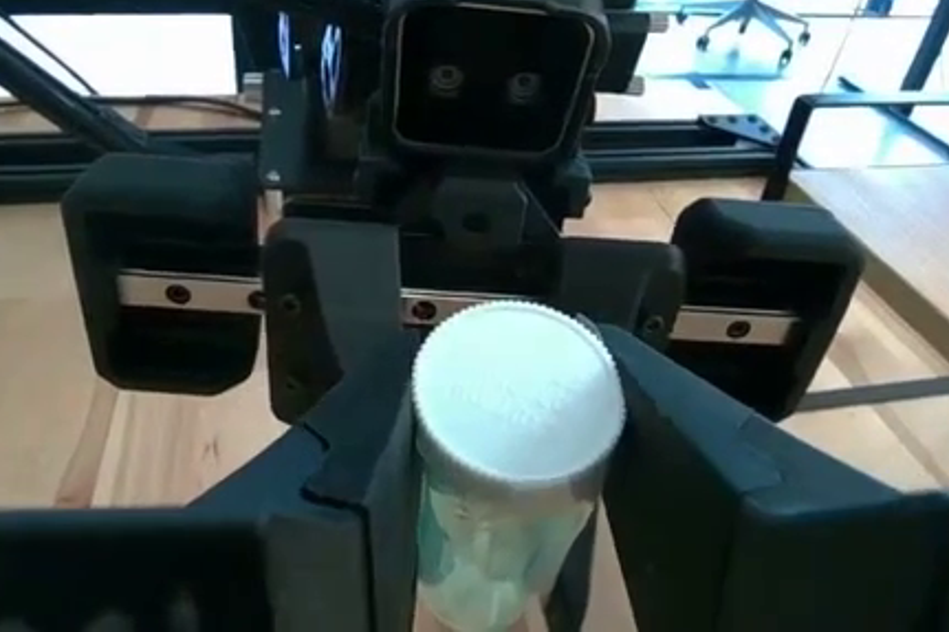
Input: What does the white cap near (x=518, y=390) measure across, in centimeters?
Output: I'd put it at 2.5 centimeters.
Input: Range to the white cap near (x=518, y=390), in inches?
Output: It's about 3.3 inches away.
